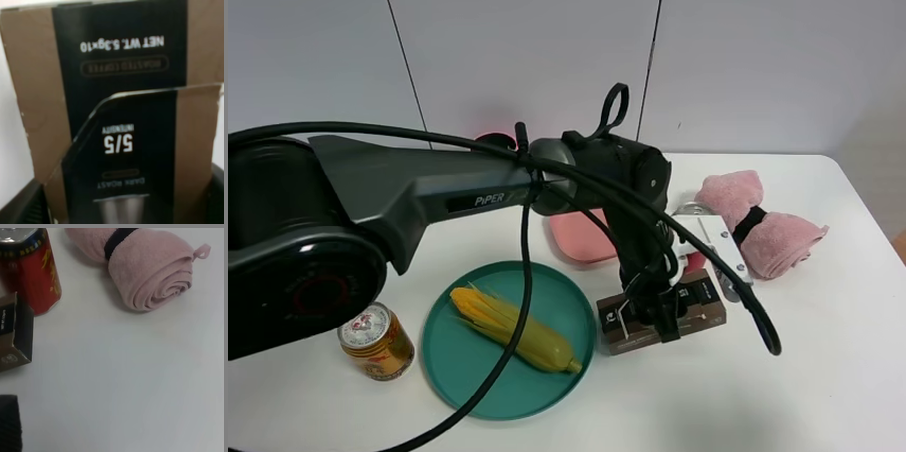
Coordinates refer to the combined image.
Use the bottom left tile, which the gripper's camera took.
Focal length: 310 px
Compared with the jaws, is the red can at (22,261) on the left or the right? Tell me briefly.
For the red can at (22,261), it's left.
how far ahead of the gripper tips is the red can at (22,261) along its axis
Give it in inches. Tell me briefly.
Estimated 11.3 in.
In the wrist cam view, is the red can at (22,261) up or down from where the gripper points, and by how much? Give it in inches. Tell me briefly.
Approximately 0.3 in up.
